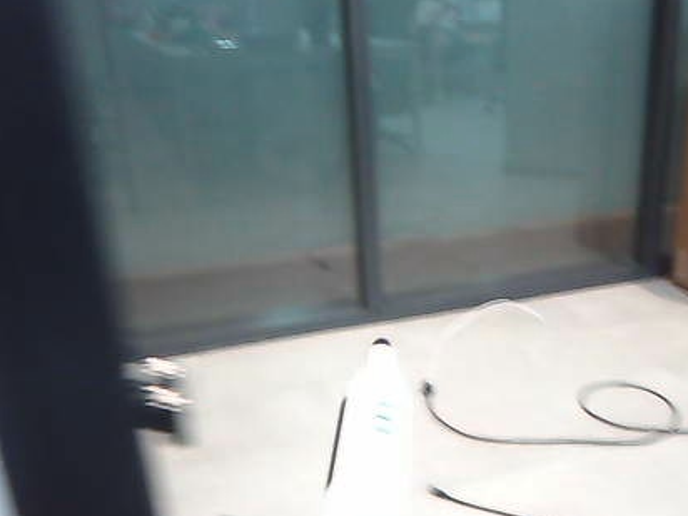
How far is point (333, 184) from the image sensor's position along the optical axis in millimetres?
2239

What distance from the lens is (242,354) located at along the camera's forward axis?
226.7 cm

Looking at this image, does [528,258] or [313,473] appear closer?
[313,473]

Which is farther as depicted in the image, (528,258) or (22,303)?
(528,258)

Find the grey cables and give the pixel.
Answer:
[650,418]

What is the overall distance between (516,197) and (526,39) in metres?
0.488

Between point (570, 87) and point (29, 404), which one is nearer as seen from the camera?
point (29, 404)

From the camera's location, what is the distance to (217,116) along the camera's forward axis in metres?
2.084

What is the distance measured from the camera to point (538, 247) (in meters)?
2.531

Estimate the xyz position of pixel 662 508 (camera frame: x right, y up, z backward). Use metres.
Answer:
(0.667, -0.526, -1.528)

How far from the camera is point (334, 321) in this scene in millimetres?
2365

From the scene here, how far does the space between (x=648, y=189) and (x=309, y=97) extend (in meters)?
1.239

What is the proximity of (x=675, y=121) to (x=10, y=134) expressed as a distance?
2676mm

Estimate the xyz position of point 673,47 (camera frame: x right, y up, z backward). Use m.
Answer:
(1.058, 0.676, -2.406)

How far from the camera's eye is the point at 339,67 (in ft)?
7.020

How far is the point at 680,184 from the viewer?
2.605 metres

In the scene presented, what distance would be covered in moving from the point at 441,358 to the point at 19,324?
6.922 feet

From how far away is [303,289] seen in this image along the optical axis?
2304mm
